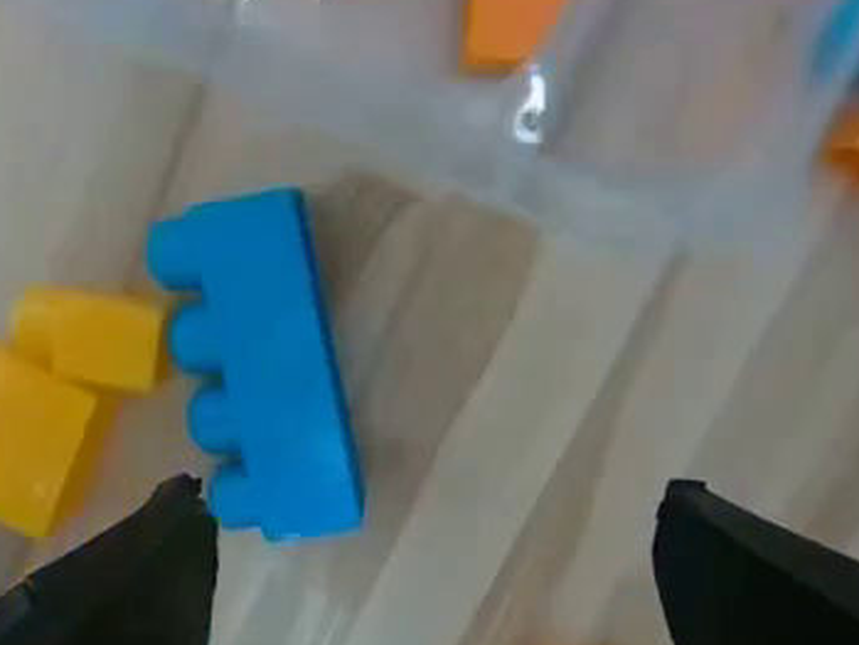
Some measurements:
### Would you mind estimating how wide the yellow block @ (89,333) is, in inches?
1.3 in

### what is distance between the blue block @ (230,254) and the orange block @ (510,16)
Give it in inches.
4.8 in

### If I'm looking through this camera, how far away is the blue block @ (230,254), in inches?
11.0 in

